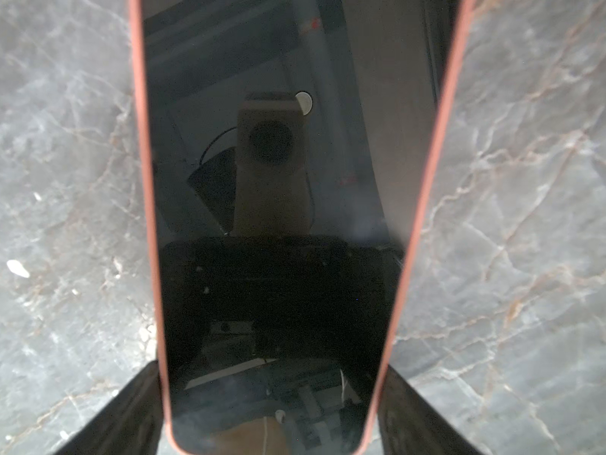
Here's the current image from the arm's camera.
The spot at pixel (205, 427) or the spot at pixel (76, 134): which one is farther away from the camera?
the spot at pixel (205, 427)

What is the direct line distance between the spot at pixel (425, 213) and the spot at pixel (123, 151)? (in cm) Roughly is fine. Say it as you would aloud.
nine centimetres

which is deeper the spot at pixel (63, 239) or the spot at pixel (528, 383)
the spot at pixel (528, 383)

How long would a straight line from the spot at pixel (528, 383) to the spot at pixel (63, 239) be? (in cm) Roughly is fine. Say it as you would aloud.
eighteen centimetres

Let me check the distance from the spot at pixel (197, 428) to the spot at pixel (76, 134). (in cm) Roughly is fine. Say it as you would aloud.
ten centimetres

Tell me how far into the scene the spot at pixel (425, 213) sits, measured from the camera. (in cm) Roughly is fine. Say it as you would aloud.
nine centimetres

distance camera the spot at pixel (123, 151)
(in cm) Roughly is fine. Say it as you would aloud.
seven centimetres

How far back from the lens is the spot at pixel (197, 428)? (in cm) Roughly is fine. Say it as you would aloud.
nine centimetres

